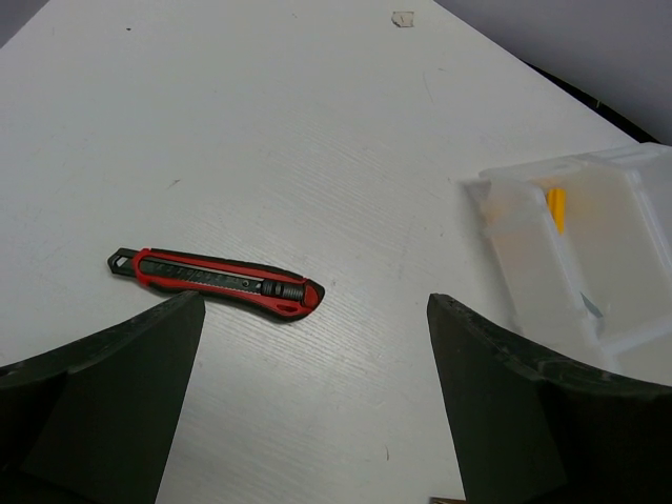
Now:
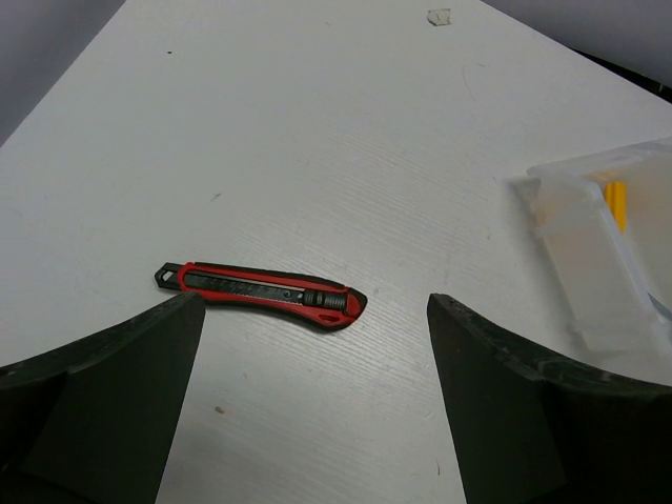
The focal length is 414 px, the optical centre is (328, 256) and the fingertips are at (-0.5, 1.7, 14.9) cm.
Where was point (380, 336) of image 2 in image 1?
[336, 327]
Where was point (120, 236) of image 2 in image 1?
[70, 218]
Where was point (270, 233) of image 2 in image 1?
[230, 221]
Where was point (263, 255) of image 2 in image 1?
[222, 243]
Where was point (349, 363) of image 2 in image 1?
[305, 353]
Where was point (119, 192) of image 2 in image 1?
[70, 172]
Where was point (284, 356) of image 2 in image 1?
[240, 345]
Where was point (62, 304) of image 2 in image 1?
[3, 288]
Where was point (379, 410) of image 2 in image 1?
[332, 399]
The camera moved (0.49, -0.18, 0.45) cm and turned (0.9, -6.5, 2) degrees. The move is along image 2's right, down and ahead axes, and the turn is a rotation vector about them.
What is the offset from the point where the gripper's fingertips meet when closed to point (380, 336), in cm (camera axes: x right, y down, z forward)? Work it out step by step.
Same point in image 1: (336, 327)
Lens distortion: small
With the camera's turn undone = (336, 327) rotated by (-0.9, 6.5, -2) degrees = (386, 333)
Parallax in x = 386 − 380 = 6 px, too small to triangulate
Depth ≈ 33.6 cm
Right of the camera = (x − centre x) × depth / focal length = (380 − 328) × 33.6 / 414 = 4.2 cm
Down from the camera = (y − centre y) × depth / focal length = (336 − 256) × 33.6 / 414 = 6.5 cm
From the fingertips = (right, down, depth) − fingertips = (4.2, 6.5, 33.6) − (-0.5, 1.7, 14.9) = (4.7, 4.8, 18.7) cm
Between the fingers? no
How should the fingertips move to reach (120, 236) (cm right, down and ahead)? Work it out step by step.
Same point in image 1: (70, 218)
Lens distortion: small, but there's too little parallax to triangulate reliably
Depth ≈ 32.2 cm
Right of the camera = (x − centre x) × depth / focal length = (120 − 328) × 32.2 / 414 = -16.2 cm
Down from the camera = (y − centre y) × depth / focal length = (236 − 256) × 32.2 / 414 = -1.6 cm
From the fingertips = (right, down, depth) − fingertips = (-16.2, -1.6, 32.2) − (-0.5, 1.7, 14.9) = (-15.7, -3.3, 17.3) cm
Between the fingers? no
